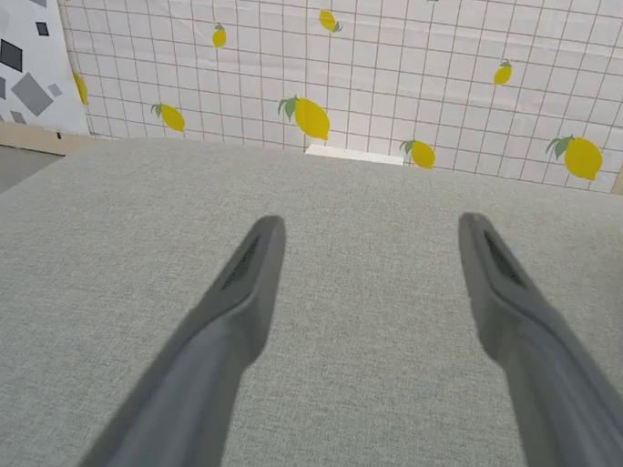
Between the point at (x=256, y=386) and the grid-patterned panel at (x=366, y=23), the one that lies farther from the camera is the grid-patterned panel at (x=366, y=23).
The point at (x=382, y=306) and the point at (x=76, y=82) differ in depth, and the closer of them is the point at (x=382, y=306).
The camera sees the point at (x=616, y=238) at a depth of 0.363 m.
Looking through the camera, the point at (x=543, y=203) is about 0.416 m away.
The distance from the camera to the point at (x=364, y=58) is 0.895 m.
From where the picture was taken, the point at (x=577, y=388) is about 0.075 m away.
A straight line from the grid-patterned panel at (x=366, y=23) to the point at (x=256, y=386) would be 0.794 m long.
